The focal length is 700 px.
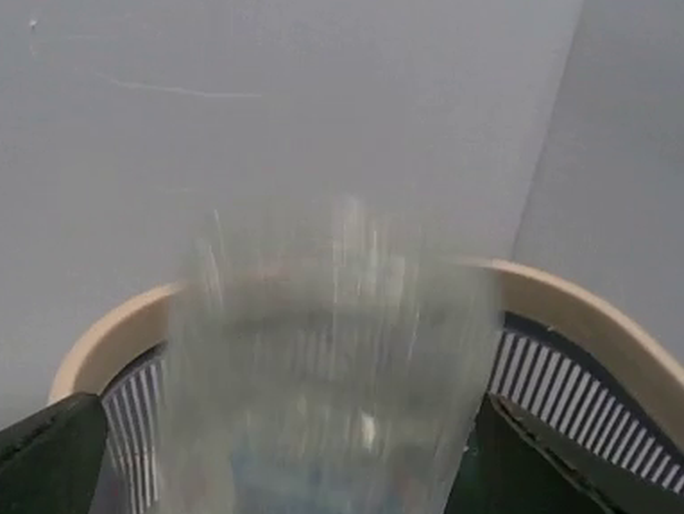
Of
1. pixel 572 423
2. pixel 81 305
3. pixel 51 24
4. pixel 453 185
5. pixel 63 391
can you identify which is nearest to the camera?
pixel 63 391

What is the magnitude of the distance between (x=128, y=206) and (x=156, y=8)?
15.0 cm

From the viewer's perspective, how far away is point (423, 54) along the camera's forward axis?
57.0 centimetres

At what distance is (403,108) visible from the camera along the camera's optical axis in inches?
23.13

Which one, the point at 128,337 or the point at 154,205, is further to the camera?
the point at 154,205

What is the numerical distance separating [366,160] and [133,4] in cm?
21.6

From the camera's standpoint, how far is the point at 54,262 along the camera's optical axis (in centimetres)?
55.8

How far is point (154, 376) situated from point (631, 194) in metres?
0.39

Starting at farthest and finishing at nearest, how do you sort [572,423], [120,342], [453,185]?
[453,185], [572,423], [120,342]

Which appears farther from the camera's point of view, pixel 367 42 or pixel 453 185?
pixel 453 185

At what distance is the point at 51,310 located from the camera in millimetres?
578

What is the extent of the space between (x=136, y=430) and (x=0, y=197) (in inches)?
11.91

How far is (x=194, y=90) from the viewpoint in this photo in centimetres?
52.8

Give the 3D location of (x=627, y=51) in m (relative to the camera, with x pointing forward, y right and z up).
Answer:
(0.538, 0.209, 0.150)

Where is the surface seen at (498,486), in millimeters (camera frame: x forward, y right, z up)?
(135, 31, -45)

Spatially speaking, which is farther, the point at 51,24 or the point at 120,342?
the point at 51,24

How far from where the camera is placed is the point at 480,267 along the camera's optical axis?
0.34m

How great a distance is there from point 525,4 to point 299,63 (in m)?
0.19

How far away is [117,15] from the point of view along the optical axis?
0.49 meters

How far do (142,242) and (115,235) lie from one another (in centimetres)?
2.2

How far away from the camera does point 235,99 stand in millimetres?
541

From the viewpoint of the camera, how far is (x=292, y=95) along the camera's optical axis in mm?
554

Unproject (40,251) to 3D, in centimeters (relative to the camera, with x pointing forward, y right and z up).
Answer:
(55.0, -23.9, 0.4)
